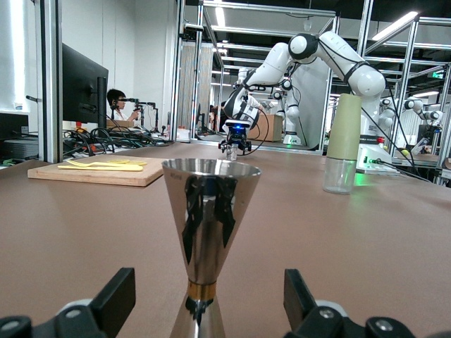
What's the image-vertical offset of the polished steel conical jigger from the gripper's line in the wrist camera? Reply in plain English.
Just 60 millimetres up.
